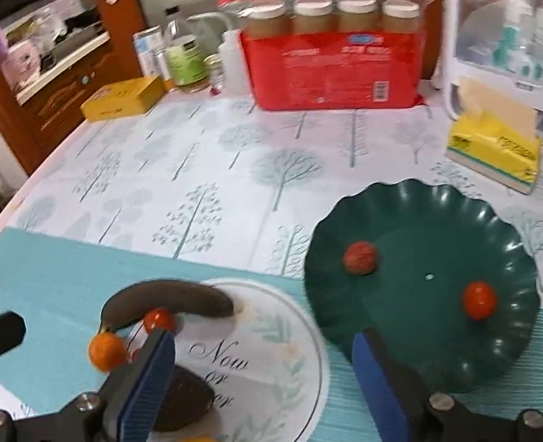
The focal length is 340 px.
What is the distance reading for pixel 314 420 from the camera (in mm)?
238

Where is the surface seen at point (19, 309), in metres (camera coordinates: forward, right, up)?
(0.355, -0.339, -0.112)

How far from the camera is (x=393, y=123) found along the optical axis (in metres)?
0.503

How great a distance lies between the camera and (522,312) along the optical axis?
0.242 metres

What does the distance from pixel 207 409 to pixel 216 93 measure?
591 mm

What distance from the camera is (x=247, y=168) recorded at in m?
0.469

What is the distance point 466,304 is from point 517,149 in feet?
0.766

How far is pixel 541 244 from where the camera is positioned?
0.309 meters

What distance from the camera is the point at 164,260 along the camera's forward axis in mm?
376

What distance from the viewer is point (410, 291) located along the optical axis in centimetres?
29.8

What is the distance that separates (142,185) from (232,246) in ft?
0.658

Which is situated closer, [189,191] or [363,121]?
[189,191]

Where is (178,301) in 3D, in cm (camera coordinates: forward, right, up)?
(30.6, -8.8, -7.6)

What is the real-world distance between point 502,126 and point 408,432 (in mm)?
443

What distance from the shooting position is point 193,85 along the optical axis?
676mm

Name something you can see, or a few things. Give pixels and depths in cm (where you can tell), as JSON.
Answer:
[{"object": "blackened banana", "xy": [168, 299], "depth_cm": 30.8}, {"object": "table", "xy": [485, 407]}]

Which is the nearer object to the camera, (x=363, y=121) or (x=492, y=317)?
(x=492, y=317)

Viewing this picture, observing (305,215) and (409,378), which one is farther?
(305,215)
